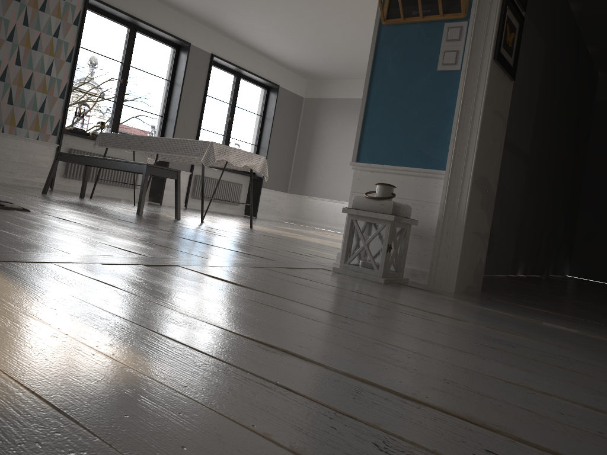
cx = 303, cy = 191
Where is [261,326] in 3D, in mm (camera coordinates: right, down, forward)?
(-94, 299, 1159)

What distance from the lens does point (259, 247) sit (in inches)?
131

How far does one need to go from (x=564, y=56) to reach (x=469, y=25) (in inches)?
150

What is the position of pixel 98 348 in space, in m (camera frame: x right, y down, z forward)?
(-0.33, 0.25, 0.83)

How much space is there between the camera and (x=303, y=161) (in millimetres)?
10755

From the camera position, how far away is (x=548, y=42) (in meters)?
5.19

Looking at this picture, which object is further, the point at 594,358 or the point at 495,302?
the point at 495,302

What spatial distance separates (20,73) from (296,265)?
17.8 ft

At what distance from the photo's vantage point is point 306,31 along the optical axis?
26.3 ft

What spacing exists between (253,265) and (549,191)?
4.80m

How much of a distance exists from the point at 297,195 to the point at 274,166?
77 centimetres

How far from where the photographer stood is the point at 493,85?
2665 mm

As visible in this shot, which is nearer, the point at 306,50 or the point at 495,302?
the point at 495,302

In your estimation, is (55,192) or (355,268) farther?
(55,192)

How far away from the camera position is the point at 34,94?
6.56 metres

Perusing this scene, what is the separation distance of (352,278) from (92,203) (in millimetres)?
3584

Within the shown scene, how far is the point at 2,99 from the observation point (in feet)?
20.6

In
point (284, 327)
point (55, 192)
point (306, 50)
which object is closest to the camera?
point (284, 327)

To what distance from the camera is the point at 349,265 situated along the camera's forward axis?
2.56m

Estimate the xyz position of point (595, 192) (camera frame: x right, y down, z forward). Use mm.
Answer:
(4237, 8, 7611)

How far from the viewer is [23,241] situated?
1850 mm

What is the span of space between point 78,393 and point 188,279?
1005 millimetres

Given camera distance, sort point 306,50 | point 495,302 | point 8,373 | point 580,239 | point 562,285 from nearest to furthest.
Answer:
point 8,373, point 495,302, point 562,285, point 580,239, point 306,50
